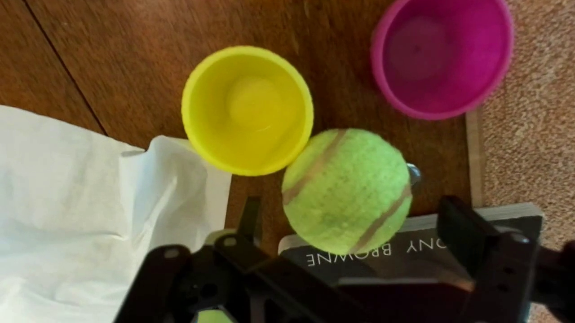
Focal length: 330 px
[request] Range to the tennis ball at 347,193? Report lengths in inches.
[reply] 5.4 inches
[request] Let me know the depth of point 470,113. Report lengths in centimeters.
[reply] 18.4 centimeters
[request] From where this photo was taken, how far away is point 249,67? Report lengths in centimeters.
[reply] 15.6 centimeters
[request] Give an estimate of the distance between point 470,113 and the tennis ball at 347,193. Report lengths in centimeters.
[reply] 9.8 centimeters
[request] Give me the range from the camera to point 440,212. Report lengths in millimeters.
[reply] 158 millimeters
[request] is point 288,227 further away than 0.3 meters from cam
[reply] no
